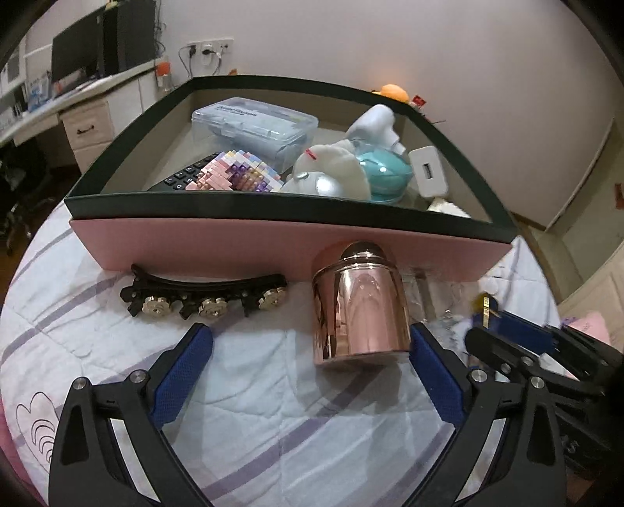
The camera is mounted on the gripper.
Planning a pinch grasp on the rose-gold canister near <360, 314>: how wide is it? (in centimetres) Number only.
Answer:
4.1
Guess how far the rose-gold canister near <360, 314> is from the lens. (in centimetres) Number only.
Answer:
9.3
